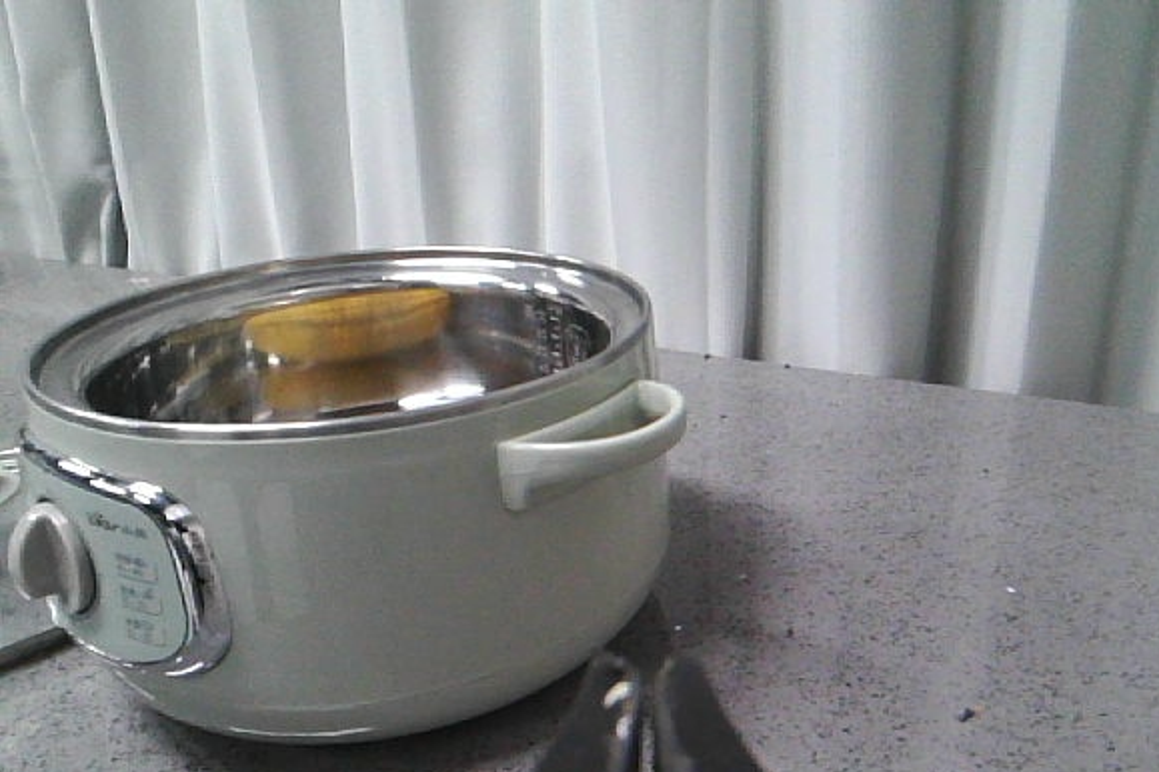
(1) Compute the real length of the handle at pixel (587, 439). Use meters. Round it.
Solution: Estimated 0.07 meters.
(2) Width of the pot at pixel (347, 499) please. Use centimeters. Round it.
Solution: Something like 22 centimeters.
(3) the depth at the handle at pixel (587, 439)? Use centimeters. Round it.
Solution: It's roughly 33 centimeters from the lens.
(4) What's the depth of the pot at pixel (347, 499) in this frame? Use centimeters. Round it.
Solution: Its depth is about 31 centimeters.
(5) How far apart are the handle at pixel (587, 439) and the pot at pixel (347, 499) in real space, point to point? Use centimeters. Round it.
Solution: They're about 8 centimeters apart.
